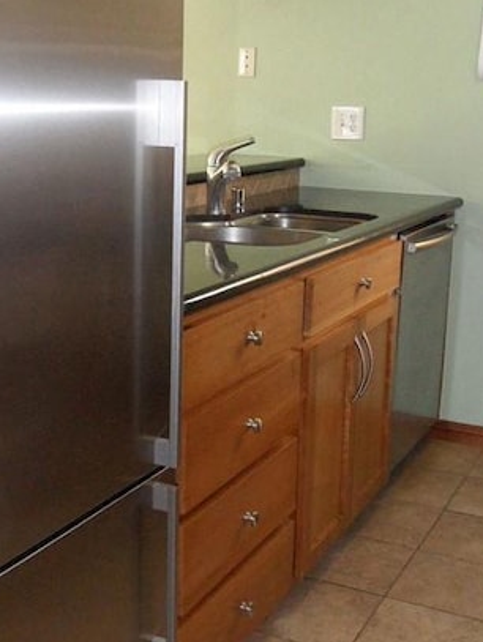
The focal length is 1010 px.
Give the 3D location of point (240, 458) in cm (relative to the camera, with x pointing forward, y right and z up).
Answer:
(202, 0, -27)

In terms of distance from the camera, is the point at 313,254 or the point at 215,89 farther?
the point at 215,89

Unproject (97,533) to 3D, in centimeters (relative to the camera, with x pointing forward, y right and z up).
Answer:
(146, -21, -30)

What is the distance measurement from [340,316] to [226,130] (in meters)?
1.40

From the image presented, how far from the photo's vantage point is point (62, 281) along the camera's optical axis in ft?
4.28

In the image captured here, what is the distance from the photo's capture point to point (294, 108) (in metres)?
3.63

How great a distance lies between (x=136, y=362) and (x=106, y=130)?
352 mm

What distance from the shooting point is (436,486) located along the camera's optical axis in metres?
3.27

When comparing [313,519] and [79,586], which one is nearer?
[79,586]

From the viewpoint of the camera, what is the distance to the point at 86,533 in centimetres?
143

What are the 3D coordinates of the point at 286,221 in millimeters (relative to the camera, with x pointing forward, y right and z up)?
(3125, 140, 311)

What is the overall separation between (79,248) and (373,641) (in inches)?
56.4

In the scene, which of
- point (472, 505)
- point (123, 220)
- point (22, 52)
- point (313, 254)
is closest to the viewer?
point (22, 52)

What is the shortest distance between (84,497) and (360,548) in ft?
5.11

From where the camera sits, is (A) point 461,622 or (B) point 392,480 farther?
(B) point 392,480

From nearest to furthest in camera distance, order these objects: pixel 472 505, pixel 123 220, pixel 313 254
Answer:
pixel 123 220 → pixel 313 254 → pixel 472 505

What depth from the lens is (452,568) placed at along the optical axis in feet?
8.95

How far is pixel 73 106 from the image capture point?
1270 mm

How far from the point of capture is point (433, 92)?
135 inches

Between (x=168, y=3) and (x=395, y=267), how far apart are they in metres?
1.56

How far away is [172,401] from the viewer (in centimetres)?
159

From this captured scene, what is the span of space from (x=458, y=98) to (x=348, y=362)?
1282 mm

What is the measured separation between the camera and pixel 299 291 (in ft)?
7.21
